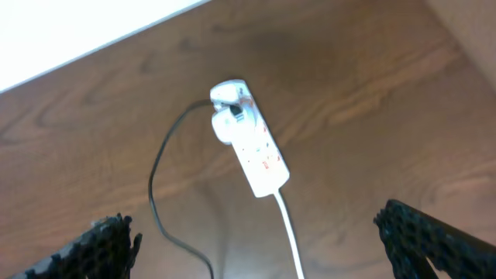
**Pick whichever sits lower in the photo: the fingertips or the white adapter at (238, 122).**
the fingertips

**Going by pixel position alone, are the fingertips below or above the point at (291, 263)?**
above

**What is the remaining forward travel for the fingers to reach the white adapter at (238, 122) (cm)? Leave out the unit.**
30.0

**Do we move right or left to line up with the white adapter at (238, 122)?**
left

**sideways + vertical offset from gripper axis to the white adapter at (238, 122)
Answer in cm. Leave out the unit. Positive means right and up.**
-1.4, -7.2

